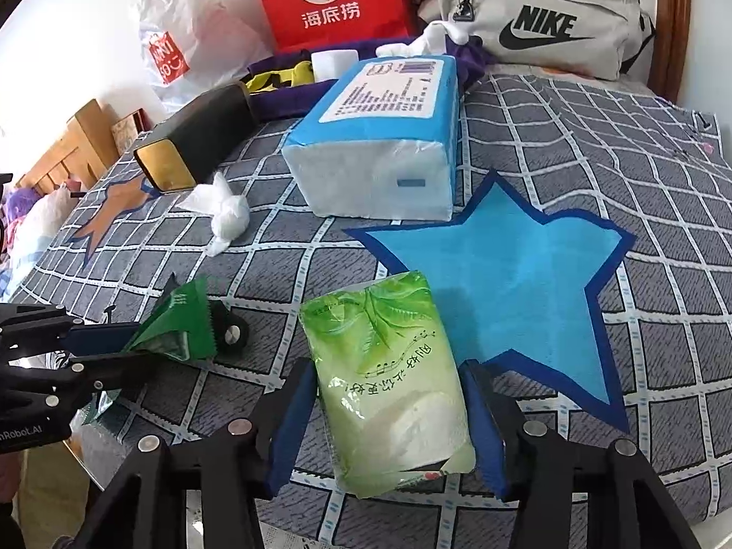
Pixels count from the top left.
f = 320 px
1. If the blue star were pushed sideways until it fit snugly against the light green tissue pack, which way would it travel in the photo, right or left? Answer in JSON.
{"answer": "left"}
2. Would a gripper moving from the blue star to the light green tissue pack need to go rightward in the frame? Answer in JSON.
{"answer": "no"}
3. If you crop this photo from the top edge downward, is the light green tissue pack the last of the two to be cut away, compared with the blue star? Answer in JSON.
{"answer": "yes"}
